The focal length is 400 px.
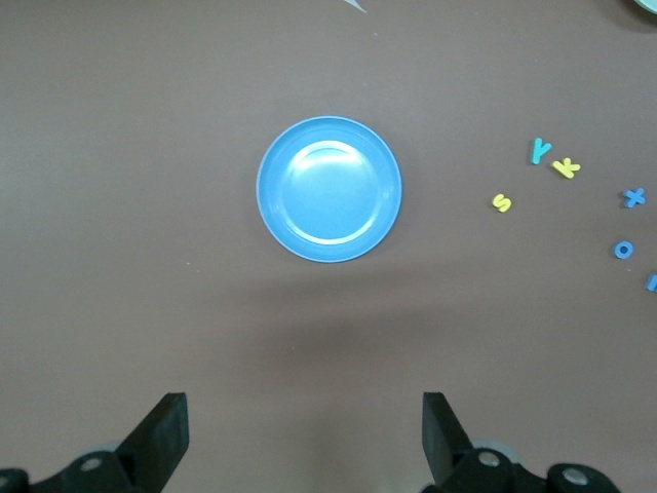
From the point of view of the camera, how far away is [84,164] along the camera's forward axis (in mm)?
568

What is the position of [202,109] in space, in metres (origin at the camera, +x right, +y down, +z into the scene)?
(-0.179, -0.197, 0.551)

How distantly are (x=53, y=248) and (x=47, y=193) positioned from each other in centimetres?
8.1

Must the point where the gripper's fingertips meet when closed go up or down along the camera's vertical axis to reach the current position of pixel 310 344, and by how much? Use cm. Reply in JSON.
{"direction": "down", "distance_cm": 8.0}

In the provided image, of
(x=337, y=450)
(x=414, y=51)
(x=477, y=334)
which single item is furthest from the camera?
(x=337, y=450)

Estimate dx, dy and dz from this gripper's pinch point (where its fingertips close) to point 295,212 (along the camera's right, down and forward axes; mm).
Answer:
(-41, -117, 400)

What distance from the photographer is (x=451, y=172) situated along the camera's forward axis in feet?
1.830

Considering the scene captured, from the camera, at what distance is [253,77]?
54.3 cm

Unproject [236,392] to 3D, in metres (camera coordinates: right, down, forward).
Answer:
(-0.149, 0.222, 0.620)

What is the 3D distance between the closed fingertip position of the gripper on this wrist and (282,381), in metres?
0.476

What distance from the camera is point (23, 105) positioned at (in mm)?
556

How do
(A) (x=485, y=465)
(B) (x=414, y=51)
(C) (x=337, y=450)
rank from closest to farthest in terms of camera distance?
1. (A) (x=485, y=465)
2. (B) (x=414, y=51)
3. (C) (x=337, y=450)

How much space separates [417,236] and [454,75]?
22.5 centimetres

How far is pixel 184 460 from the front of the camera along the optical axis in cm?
64.4

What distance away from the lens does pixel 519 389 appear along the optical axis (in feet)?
1.988

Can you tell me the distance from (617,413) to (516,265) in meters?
0.287

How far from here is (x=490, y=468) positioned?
10.0 centimetres

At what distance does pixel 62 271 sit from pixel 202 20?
41.9 centimetres

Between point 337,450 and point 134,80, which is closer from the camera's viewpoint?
point 134,80

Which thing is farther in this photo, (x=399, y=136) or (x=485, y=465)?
(x=399, y=136)

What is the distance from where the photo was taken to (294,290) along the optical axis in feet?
1.938

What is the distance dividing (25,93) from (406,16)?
537 millimetres

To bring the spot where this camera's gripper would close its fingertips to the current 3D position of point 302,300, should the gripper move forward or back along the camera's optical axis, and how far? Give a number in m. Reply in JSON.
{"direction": "forward", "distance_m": 0.429}

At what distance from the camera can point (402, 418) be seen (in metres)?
0.619

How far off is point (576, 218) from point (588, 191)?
1.58 inches

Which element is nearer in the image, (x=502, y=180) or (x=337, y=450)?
(x=502, y=180)

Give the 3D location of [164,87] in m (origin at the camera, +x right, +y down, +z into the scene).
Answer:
(-0.231, -0.226, 0.548)
